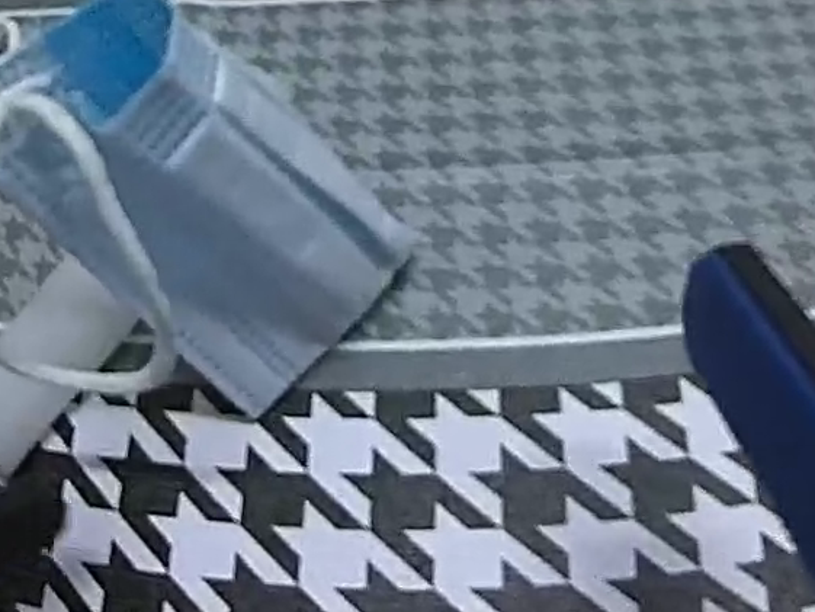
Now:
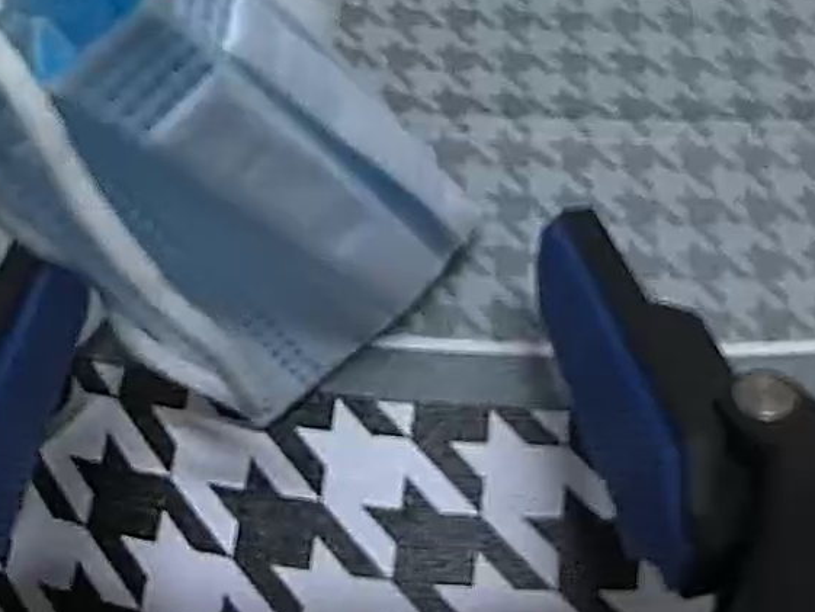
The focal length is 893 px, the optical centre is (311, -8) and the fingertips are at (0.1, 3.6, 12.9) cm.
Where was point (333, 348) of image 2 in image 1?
[306, 351]
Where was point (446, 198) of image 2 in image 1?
[389, 229]
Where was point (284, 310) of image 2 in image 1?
[264, 314]
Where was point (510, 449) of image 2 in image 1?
[454, 421]
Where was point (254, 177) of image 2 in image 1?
[236, 204]
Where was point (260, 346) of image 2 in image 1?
[250, 353]
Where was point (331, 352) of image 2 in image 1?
[305, 355]
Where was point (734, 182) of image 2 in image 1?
[621, 206]
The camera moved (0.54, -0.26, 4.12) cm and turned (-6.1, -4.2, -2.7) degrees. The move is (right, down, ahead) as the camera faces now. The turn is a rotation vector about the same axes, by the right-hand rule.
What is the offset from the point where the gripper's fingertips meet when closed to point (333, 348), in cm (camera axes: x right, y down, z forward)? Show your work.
Same point in image 1: (306, 351)
Lens distortion: large, but it has little effect on this depth
Corrected for the turn = (306, 351) rotated by (6.1, 4.2, 2.7) degrees = (356, 246)
Shift in y = 246 - 348 = -102 px
Pixels from centre = 246 - (-8) = 254 px
Depth = (focal length * move down - pixels from centre * move ahead) / shift = (893 * (-0.26) - 254 * 4.12) / (-102) = (-232.18 - 1046.48) / (-102) = -1278.66 / (-102) = 12.5 cm
Right of the camera: about 0.3 cm
Down from the camera: about 5.3 cm
From the fingertips = (right, down, depth) - fingertips = (0.3, 5.3, 12.5) - (0.1, 3.6, 12.9) = (0.2, 1.7, -0.4) cm
Between the fingers? maybe
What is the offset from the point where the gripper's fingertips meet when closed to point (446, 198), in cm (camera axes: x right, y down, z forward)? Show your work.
Same point in image 1: (389, 229)
Lens distortion: small
Corrected for the turn = (389, 229) rotated by (6.1, 4.2, 2.7) degrees = (444, 136)
Shift in y = 136 - 198 = -62 px
Pixels from centre = 136 - (-8) = 144 px
Depth = (focal length * move down - pixels from centre * move ahead) / shift = (893 * (-0.26) - 144 * 4.12) / (-62) = (-232.18 - 593.28) / (-62) = -825.46 / (-62) = 13.3 cm
Right of the camera: about 2.1 cm
Down from the camera: about 3.2 cm
From the fingertips = (right, down, depth) - fingertips = (2.1, 3.2, 13.3) - (0.1, 3.6, 12.9) = (2.0, -0.4, 0.4) cm
Between the fingers? yes
